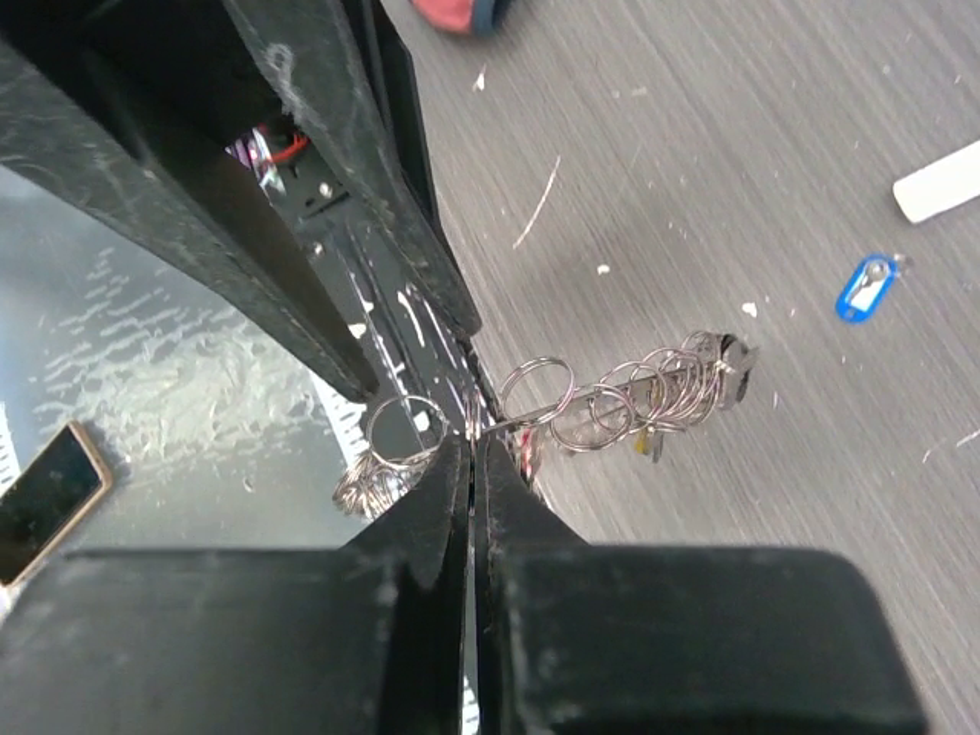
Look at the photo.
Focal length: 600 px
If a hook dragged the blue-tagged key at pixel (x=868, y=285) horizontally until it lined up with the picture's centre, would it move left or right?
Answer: Left
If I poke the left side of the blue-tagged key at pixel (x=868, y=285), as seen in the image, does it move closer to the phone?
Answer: No
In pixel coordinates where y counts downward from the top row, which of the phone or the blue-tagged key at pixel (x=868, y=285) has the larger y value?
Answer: The phone
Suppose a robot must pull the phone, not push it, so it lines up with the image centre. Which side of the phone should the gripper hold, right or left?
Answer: Right
